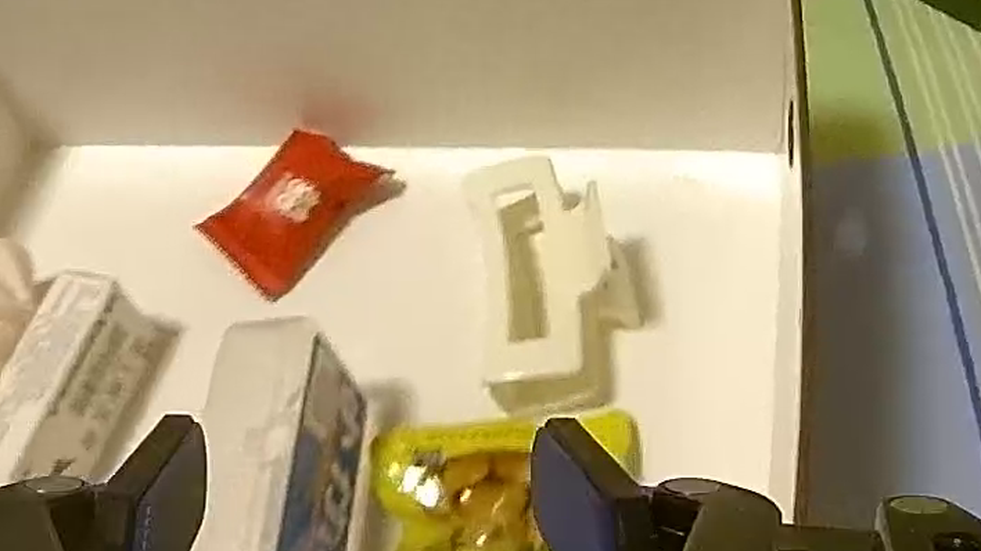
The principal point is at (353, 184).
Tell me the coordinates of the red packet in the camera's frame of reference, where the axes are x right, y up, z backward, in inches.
(-1.4, -0.5, -15.1)

